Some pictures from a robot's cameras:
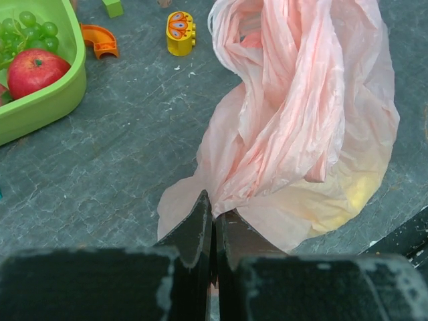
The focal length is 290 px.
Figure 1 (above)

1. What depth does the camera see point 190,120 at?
roughly 40.2cm
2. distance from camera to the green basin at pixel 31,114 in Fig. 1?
roughly 32.7cm
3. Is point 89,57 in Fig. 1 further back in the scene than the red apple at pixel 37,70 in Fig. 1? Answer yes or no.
yes
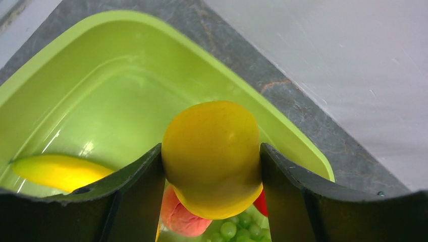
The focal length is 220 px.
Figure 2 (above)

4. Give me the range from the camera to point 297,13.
roughly 27.6cm
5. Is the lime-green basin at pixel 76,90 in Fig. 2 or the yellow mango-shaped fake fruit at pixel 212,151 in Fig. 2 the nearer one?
the yellow mango-shaped fake fruit
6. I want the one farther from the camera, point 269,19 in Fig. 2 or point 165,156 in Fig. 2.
point 269,19 in Fig. 2
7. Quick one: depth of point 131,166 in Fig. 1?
roughly 36.7cm
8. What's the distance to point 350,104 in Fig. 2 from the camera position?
roughly 39.2cm
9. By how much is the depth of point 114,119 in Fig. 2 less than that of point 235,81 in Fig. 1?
19.3cm
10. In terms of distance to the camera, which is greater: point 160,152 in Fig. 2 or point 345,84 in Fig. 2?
point 345,84 in Fig. 2
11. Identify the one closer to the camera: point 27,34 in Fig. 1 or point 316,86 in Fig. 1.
point 316,86 in Fig. 1
